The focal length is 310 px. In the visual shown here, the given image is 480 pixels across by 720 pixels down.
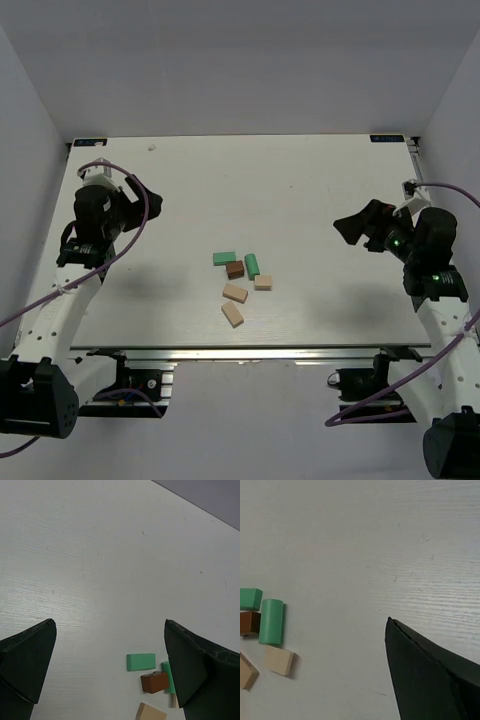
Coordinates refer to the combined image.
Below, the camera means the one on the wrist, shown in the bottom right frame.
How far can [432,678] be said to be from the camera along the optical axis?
96 mm

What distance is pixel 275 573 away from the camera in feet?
1.482

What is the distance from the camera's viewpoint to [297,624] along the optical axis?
0.413 metres

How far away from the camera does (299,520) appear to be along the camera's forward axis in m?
0.455

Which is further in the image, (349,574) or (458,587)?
(349,574)

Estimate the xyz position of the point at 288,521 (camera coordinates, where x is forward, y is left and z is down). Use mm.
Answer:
(465, 110, -120)

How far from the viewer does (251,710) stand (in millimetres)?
414

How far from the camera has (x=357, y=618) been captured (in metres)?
0.378

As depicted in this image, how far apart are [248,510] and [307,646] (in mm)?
273

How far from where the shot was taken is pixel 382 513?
39.7 cm

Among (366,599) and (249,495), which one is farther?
(249,495)

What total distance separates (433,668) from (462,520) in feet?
0.952

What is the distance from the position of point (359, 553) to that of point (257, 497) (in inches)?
9.34

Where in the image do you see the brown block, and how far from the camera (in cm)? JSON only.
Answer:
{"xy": [244, 623], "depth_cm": 41.8}

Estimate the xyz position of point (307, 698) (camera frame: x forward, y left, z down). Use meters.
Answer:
(0.381, 0.064, 0.122)

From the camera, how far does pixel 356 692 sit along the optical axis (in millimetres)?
357

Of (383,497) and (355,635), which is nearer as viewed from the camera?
(355,635)

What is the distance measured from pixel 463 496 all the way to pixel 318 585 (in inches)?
7.94
